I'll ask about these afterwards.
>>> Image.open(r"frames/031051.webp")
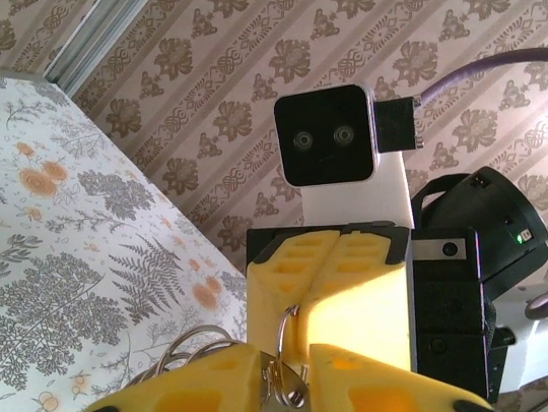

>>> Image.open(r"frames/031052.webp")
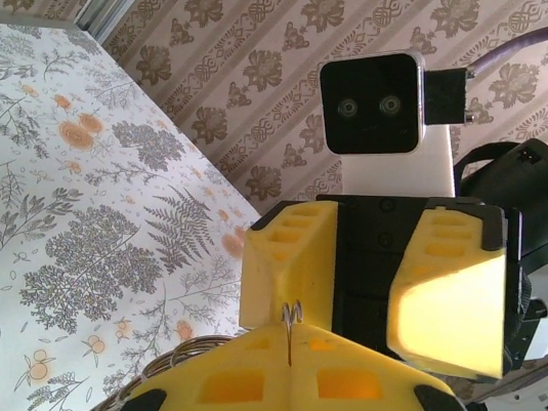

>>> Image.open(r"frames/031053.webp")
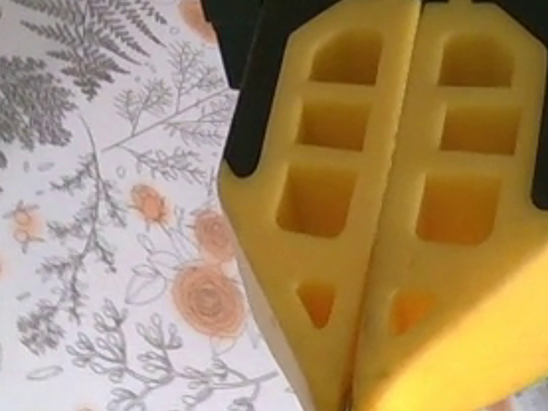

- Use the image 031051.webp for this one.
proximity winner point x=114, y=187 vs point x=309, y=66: point x=114, y=187
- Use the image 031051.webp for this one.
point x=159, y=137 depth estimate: 697 millimetres
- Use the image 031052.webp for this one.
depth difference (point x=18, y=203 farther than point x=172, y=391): 282 millimetres
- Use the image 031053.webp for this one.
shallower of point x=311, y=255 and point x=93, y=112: point x=311, y=255
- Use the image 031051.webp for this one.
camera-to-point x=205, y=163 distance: 694 millimetres
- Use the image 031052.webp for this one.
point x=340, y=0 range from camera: 599 millimetres
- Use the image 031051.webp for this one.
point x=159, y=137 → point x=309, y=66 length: 284 millimetres
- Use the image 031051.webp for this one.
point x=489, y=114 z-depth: 614 millimetres
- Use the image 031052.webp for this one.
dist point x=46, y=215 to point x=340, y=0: 505 millimetres
